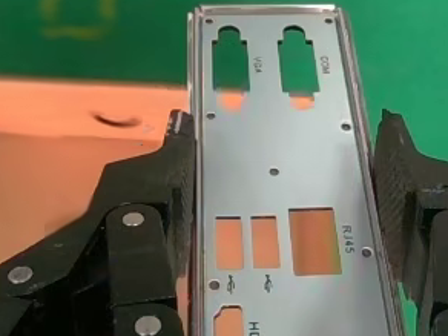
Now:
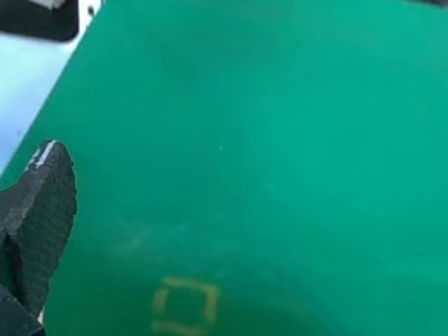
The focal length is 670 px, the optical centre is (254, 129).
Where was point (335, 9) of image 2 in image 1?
out of view
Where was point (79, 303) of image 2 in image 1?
out of view
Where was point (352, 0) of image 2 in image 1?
out of view
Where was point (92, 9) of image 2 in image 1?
out of view
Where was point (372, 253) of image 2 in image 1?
out of view
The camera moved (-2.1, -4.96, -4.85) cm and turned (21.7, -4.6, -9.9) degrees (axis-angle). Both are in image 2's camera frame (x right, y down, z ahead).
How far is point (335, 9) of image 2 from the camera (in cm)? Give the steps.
Match in image 1: out of view, so can't triangulate
Depth by eye ≈ 67.9 cm
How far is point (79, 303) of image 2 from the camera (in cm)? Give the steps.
Match in image 1: out of view, so can't triangulate
Depth by eye ≈ 39.6 cm
